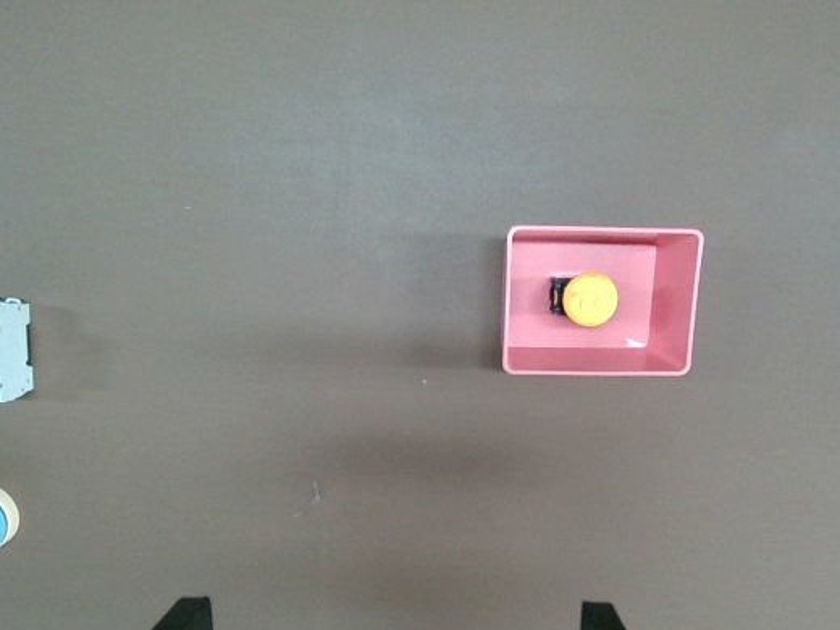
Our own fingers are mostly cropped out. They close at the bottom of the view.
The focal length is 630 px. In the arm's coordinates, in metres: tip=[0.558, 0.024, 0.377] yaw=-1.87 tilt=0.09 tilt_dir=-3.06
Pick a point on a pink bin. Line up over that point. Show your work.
Pink bin: pixel (653, 265)
Spot straight below the gripper: (410, 370)
Gap right in the image ≈ 0.207 m
Gap up in the image ≈ 0.087 m
Image right, in the arm's axes = (cos(yaw), sin(yaw)) = (cos(-1.87), sin(-1.87)) = (-0.295, -0.956)
Image up, in the arm's axes = (-sin(yaw), cos(yaw)) = (0.956, -0.295)
Move = gap right × image right + gap up × image up = 0.207 × (-0.295, -0.956) + 0.087 × (0.956, -0.295) = (0.022, -0.224) m
Target = tip + move = (0.558, 0.024) + (0.022, -0.224) = (0.580, -0.200) m
Distance to move = √(0.022² + (-0.224)²) = 0.225 m
Lined up to begin with (within 0.02 m)? 0.225 ≥ 0.02, so no
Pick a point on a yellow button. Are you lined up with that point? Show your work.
Yellow button: pixel (588, 299)
Spot straight below the gripper: (410, 370)
Gap right in the image ≈ 0.129 m
Gap up in the image ≈ 0.064 m
Image right, in the arm's axes = (cos(yaw), sin(yaw)) = (cos(-1.87), sin(-1.87)) = (-0.295, -0.956)
Image up, in the arm's axes = (-sin(yaw), cos(yaw)) = (0.956, -0.295)
Move = gap right × image right + gap up × image up = 0.129 × (-0.295, -0.956) + 0.064 × (0.956, -0.295) = (0.023, -0.142) m
Target = tip + move = (0.558, 0.024) + (0.023, -0.142) = (0.581, -0.118) m
Distance to move = √(0.023² + (-0.142)²) = 0.144 m
Lined up (within 0.02 m)? 0.144 ≥ 0.02, so no
